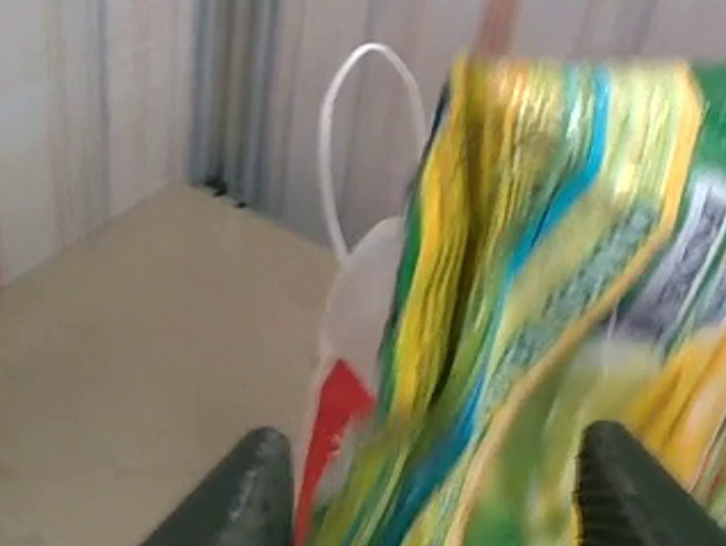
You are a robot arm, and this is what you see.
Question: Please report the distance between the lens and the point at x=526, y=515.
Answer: about 14.5 cm

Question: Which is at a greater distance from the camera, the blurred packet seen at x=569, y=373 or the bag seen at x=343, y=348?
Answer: the bag

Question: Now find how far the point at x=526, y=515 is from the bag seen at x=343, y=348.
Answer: about 25.3 cm

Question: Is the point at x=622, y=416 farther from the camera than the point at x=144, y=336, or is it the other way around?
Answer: the point at x=144, y=336

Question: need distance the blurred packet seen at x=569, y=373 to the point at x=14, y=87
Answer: about 64.1 cm

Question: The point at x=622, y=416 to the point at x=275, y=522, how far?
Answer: about 7.1 cm

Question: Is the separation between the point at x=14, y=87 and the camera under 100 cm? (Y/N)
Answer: Y

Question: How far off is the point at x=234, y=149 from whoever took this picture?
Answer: about 93.7 cm

